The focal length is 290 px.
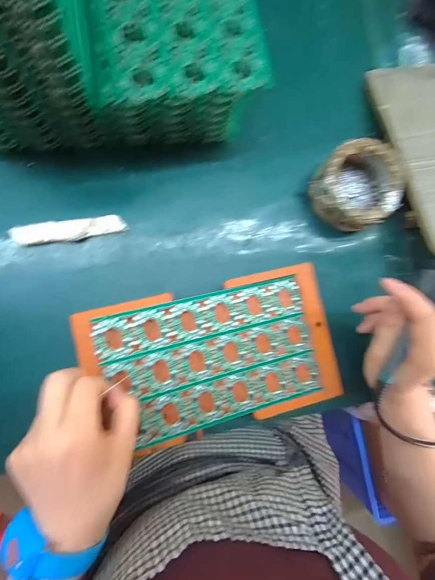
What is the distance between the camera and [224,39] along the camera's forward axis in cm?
22.9

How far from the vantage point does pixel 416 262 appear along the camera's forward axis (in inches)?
12.32

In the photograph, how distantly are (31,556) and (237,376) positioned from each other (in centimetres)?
19.0

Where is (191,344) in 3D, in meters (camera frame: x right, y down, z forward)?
(-0.025, 0.052, 0.278)

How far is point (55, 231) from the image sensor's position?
28.2 cm

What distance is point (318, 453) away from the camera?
404 millimetres

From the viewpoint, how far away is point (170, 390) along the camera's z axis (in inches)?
10.60

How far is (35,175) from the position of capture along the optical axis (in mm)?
301

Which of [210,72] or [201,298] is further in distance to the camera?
[201,298]

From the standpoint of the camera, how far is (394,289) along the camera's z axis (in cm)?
23.0

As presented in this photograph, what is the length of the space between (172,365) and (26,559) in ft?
0.511

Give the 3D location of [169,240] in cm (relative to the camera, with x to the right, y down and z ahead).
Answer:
(-4.9, -5.1, 30.1)

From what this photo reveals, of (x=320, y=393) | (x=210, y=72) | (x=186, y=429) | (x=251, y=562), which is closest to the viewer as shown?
(x=251, y=562)

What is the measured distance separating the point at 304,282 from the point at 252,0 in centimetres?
24.4

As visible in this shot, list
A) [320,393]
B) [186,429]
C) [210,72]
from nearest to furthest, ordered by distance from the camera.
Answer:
[210,72] < [186,429] < [320,393]

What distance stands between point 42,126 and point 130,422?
0.856ft

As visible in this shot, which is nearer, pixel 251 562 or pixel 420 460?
pixel 251 562

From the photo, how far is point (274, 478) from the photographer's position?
0.265m

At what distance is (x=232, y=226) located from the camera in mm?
314

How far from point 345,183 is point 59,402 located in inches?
13.14

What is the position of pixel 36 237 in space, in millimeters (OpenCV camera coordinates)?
(-172, -50, 281)

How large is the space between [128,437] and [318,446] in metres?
0.300
